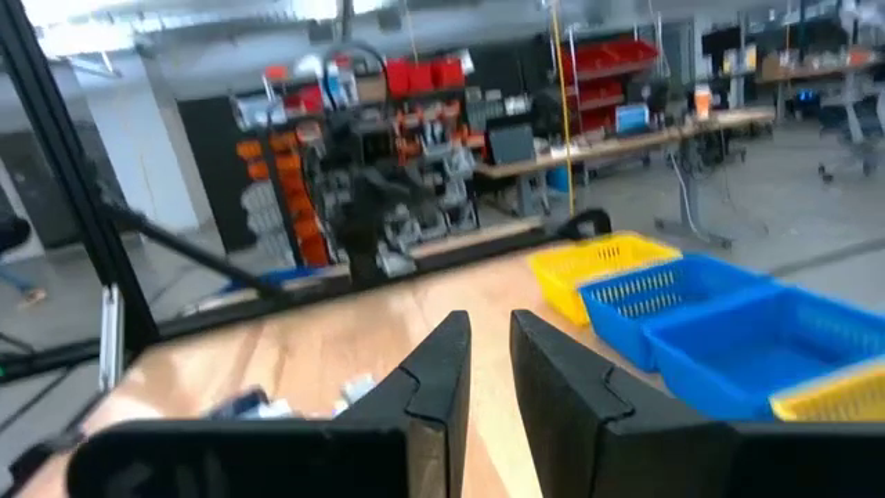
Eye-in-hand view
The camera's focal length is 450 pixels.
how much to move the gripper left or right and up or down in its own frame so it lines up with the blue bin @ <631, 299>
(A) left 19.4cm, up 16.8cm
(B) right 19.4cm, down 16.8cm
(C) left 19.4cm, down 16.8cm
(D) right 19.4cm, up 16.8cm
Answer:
B
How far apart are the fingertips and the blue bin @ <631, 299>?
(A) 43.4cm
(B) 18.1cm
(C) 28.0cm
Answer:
A
